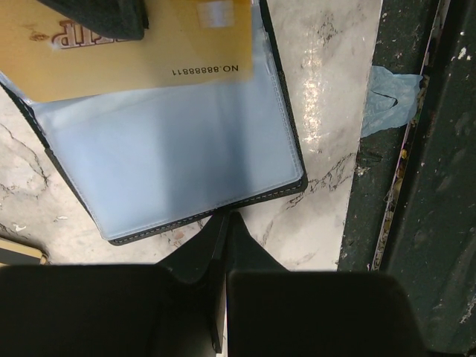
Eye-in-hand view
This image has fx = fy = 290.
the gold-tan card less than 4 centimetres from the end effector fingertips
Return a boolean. false
